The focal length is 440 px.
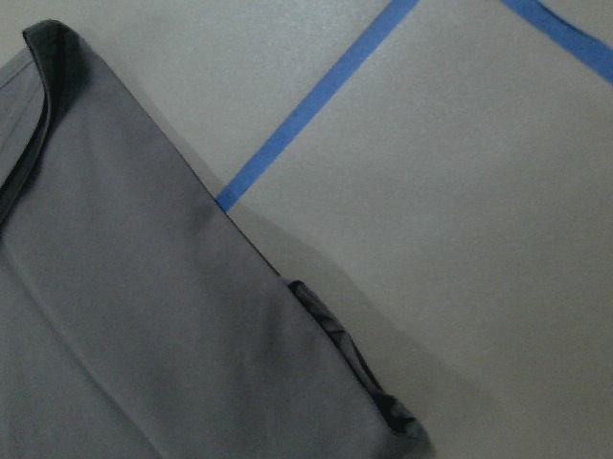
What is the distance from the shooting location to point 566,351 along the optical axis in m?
0.162

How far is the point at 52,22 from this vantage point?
10.42 inches

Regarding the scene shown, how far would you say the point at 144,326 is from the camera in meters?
0.225

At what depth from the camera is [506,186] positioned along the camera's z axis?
0.569 feet

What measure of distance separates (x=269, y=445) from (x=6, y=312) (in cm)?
17.9

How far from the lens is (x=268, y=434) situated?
0.197 m

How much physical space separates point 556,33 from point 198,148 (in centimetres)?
16.5

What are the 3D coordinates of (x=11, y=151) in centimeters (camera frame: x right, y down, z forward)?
(-17.9, -4.6, 26.7)

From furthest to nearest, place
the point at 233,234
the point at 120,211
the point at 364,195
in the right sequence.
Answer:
the point at 120,211 > the point at 233,234 > the point at 364,195

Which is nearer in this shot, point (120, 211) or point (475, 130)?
point (475, 130)

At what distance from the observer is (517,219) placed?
171 millimetres

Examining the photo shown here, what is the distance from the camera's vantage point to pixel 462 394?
0.569ft

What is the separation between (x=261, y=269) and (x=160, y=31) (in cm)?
14.2

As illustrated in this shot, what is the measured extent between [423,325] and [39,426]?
218mm

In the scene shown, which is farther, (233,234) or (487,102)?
(233,234)

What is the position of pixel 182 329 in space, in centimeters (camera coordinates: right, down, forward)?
(-6.1, 5.0, 21.6)

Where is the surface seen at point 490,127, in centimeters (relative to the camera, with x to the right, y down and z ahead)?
(7.3, -4.0, 17.7)

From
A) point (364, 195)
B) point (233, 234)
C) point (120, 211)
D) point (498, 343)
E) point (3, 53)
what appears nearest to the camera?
point (498, 343)

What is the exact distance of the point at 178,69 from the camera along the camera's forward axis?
0.233 m

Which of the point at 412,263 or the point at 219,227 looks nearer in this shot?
the point at 412,263

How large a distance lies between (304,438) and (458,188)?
12.4 centimetres

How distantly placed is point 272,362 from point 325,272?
0.048 metres

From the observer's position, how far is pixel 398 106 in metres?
0.191
